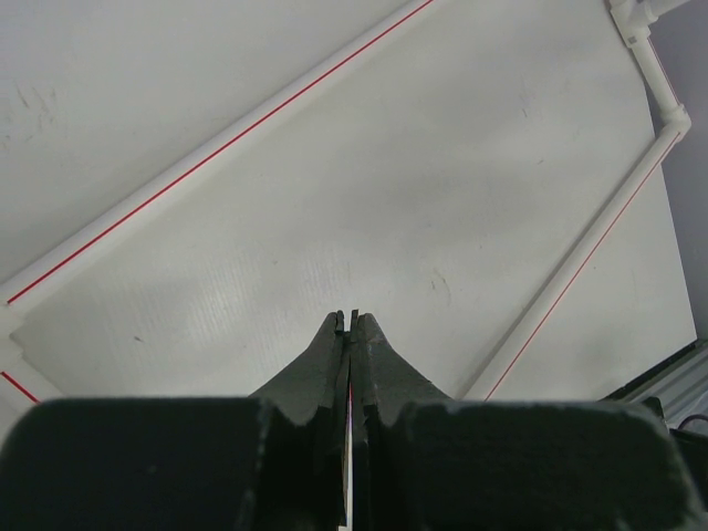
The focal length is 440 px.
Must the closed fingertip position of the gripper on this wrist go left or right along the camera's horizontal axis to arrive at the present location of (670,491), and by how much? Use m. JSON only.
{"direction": "right", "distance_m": 0.023}

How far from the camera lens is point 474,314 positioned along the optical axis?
19.93 inches

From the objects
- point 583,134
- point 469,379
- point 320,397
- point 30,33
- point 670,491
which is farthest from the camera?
point 583,134

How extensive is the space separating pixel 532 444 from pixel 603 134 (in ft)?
2.38

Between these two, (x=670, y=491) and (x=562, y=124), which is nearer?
(x=670, y=491)

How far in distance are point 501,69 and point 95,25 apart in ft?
1.46

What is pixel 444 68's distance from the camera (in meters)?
0.51

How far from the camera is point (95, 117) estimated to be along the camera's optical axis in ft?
1.13

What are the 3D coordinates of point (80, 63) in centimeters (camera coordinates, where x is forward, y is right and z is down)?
(34.2, -22.0, -16.6)

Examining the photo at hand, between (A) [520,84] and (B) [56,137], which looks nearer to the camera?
(B) [56,137]

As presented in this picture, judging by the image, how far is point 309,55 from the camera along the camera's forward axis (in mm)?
428

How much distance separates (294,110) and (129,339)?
0.802 ft

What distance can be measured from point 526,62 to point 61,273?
57.6cm

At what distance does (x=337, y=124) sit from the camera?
0.44 metres

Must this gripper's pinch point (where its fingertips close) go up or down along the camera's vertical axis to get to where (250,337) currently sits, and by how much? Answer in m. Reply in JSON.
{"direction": "down", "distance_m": 0.042}

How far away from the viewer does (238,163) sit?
0.39 m

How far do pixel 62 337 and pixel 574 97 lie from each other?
0.67m

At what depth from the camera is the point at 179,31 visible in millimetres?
377

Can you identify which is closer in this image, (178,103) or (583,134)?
(178,103)

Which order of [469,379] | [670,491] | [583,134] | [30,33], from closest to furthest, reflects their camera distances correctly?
[670,491]
[30,33]
[469,379]
[583,134]

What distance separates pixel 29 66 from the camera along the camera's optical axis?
1.074ft

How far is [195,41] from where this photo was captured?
0.38 m

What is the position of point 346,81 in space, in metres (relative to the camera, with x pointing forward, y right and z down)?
(0.447, -0.010, -0.198)

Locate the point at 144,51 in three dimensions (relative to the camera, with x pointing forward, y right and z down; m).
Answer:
(0.363, -0.179, -0.187)

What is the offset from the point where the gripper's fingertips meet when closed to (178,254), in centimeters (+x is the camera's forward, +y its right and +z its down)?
(21.8, -14.9, -3.2)

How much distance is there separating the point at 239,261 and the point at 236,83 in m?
0.16

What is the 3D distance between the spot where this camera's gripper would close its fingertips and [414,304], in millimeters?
327
